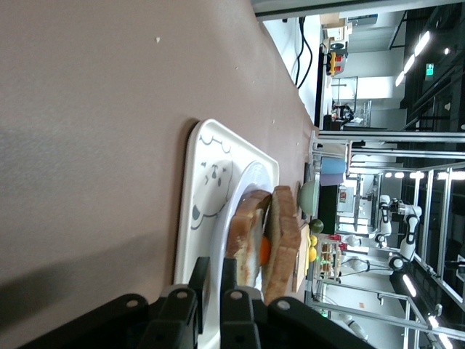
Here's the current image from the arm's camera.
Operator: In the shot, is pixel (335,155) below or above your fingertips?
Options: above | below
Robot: above
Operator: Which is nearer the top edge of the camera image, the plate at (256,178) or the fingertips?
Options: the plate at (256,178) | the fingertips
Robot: the plate at (256,178)
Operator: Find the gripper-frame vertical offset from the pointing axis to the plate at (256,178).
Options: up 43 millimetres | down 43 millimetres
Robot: up 43 millimetres
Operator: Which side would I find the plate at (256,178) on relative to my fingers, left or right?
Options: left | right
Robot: right
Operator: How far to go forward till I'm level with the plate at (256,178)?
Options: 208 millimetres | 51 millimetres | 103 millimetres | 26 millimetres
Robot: 208 millimetres
